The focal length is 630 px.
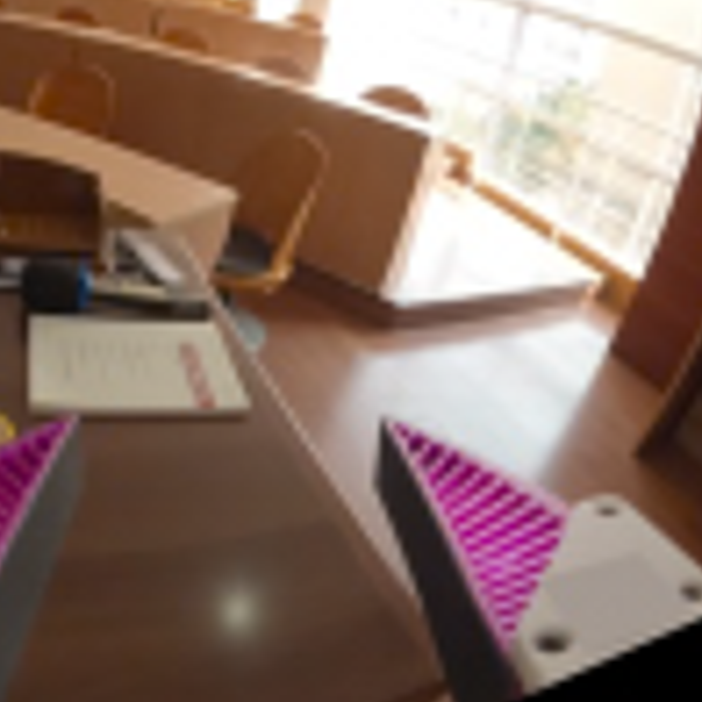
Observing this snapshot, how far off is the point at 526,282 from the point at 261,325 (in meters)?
1.710

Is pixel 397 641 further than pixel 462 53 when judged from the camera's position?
No

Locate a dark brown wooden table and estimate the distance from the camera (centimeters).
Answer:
[225, 469], 66.2 centimeters

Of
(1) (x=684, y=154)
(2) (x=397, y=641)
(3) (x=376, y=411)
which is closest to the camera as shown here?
(2) (x=397, y=641)

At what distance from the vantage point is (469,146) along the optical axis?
5.080 m

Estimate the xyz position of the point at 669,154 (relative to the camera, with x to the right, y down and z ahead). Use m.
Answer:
(2.162, -1.128, 3.615)

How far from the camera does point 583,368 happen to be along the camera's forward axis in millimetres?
3206

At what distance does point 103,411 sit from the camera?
26.02 inches

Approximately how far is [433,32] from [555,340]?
3321mm

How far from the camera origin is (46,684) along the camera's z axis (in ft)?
1.285

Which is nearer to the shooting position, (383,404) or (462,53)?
(383,404)

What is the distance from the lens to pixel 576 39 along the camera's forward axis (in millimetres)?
4024

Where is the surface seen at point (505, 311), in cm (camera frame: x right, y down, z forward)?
(88.7, -19.2, 353.9)

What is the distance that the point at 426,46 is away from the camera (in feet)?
17.255

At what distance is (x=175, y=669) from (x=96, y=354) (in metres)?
0.423

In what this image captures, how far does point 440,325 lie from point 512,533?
10.293 ft

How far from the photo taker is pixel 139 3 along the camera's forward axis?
341.8 cm

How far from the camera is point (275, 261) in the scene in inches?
91.62

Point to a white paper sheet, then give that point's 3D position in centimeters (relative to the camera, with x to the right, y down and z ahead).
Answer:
[139, 361], at (-25.6, 2.0, 74.5)
